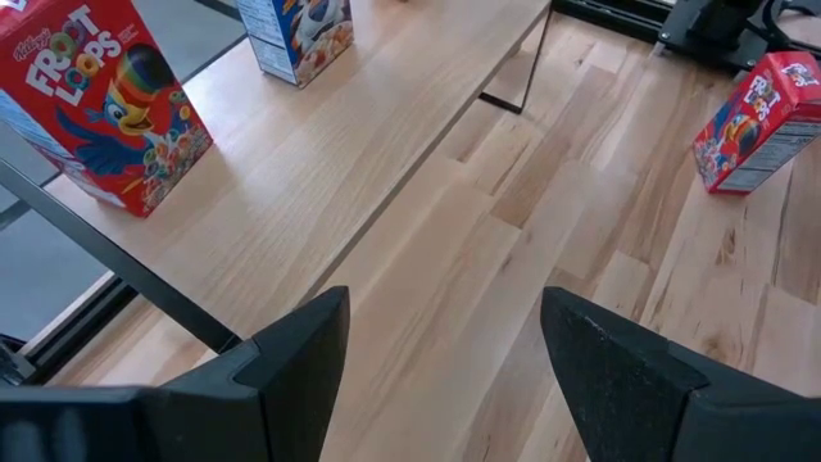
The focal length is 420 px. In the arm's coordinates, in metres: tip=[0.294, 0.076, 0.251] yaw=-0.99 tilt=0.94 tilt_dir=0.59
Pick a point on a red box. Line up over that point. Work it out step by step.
Red box: at (95, 104)
Spot straight below the gripper: (431, 442)
Error right in the image ≈ -0.169 m
Error up in the image ≈ 0.123 m
Image right, in the arm's axes = (cos(yaw), sin(yaw)) = (cos(-0.99), sin(-0.99)) = (0.549, -0.836)
Image up, in the arm's axes = (-sin(yaw), cos(yaw)) = (0.836, 0.549)
Move = error right × image right + error up × image up = -0.169 × (0.549, -0.836) + 0.123 × (0.836, 0.549) = (0.010, 0.209) m
Goal = tip + move = (0.294, 0.076) + (0.010, 0.209) = (0.304, 0.285) m
Distance to move = √(0.010² + 0.209²) = 0.209 m
Lined up to begin with (within 0.02 m)? 0.209 ≥ 0.02, so no
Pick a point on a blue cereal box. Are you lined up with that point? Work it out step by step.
Blue cereal box: at (300, 30)
Spot straight below the gripper: (431, 442)
Error right in the image ≈ -0.089 m
Error up in the image ≈ 0.232 m
Image right, in the arm's axes = (cos(yaw), sin(yaw)) = (cos(-0.99), sin(-0.99)) = (0.549, -0.836)
Image up, in the arm's axes = (-sin(yaw), cos(yaw)) = (0.836, 0.549)
Move = error right × image right + error up × image up = -0.089 × (0.549, -0.836) + 0.232 × (0.836, 0.549) = (0.145, 0.202) m
Goal = tip + move = (0.294, 0.076) + (0.145, 0.202) = (0.439, 0.278) m
Distance to move = √(0.145² + 0.202²) = 0.249 m
Lined up (within 0.02 m)? 0.249 ≥ 0.02, so no
